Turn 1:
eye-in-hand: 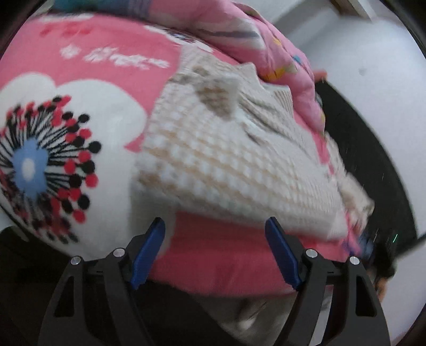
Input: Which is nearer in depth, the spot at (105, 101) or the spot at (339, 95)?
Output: The spot at (105, 101).
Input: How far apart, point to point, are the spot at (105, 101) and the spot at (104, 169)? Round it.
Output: My estimate is 7 cm.
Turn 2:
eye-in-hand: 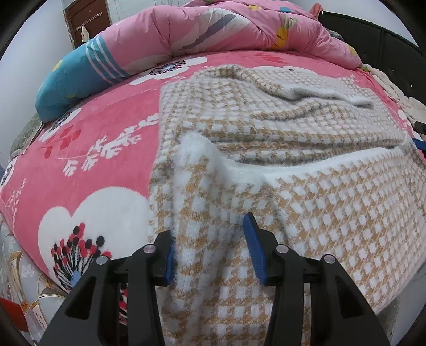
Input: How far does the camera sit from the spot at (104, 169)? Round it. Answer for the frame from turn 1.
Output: It's 10 cm away.
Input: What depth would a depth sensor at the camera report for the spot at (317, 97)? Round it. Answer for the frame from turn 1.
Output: Approximately 109 cm.
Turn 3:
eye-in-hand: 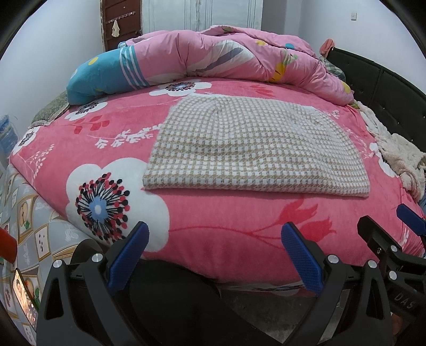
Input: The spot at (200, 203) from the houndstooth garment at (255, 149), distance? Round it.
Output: Roughly 13 cm.
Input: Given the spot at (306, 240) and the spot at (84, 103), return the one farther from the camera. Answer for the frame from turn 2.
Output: It would be the spot at (84, 103).
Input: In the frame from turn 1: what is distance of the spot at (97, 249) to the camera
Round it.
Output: The depth is 10 cm.
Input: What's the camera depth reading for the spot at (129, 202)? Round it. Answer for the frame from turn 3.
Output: The depth is 24 cm.
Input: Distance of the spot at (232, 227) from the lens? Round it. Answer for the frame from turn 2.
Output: I'd estimate 11 cm.
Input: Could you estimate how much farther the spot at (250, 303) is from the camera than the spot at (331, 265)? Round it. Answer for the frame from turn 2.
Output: The spot at (250, 303) sits 3 cm further back.
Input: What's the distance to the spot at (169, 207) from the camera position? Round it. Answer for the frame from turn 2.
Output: Around 12 cm.
